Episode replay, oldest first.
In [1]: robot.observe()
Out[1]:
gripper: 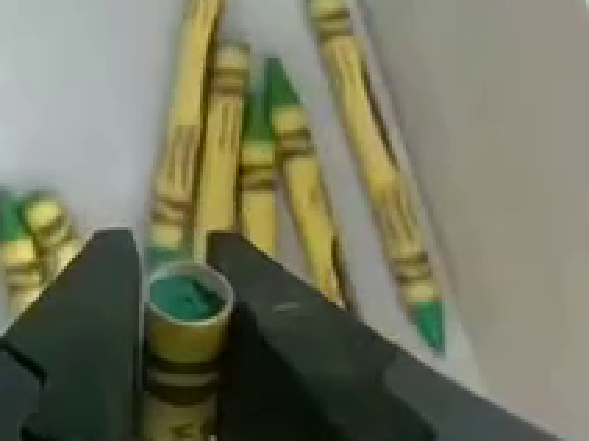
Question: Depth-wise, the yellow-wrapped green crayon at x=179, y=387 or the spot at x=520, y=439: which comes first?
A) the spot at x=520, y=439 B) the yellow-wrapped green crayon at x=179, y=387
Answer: A)

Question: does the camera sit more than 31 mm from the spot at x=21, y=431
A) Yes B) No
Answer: A)

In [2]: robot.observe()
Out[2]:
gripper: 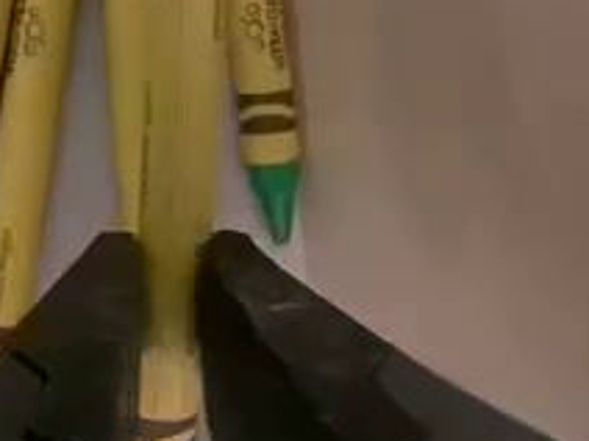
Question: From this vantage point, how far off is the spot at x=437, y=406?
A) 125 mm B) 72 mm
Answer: B)

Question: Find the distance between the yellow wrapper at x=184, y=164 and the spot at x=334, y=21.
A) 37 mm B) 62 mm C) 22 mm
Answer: A)

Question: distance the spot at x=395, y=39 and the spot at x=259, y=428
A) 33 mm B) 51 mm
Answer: B)

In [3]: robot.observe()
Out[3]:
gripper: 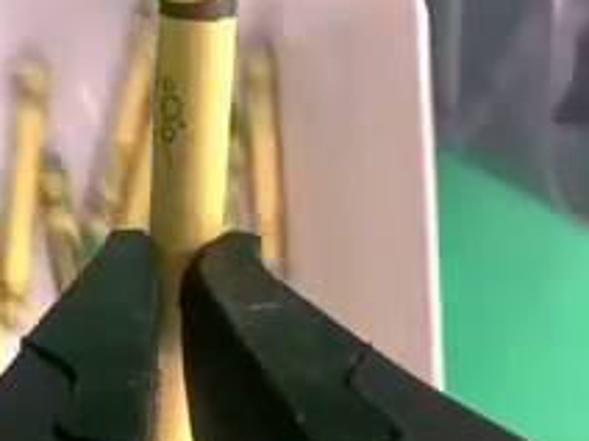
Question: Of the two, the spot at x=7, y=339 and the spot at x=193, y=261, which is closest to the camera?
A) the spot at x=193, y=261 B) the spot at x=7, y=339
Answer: A)

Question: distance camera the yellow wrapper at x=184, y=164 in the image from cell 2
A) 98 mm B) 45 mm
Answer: A)

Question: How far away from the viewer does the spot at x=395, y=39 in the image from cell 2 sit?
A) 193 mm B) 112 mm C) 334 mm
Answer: B)

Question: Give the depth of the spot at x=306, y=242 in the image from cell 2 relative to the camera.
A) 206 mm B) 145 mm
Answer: B)

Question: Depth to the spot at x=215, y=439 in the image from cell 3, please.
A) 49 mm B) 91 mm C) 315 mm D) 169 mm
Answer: B)

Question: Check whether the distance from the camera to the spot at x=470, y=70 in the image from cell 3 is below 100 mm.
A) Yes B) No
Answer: B)

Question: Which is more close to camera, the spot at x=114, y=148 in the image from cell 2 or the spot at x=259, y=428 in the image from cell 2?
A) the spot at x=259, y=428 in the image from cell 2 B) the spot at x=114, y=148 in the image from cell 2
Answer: A)

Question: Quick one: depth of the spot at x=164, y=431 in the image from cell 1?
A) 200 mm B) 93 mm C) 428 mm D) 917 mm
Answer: B)

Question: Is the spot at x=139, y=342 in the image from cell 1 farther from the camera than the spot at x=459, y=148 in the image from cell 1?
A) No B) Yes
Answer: A)

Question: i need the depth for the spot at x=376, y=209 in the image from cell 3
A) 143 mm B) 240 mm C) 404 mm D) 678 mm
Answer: B)

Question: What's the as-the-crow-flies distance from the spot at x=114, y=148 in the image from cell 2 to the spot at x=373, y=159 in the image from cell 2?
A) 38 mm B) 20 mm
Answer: A)

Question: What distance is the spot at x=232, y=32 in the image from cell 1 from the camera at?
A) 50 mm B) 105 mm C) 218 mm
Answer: C)

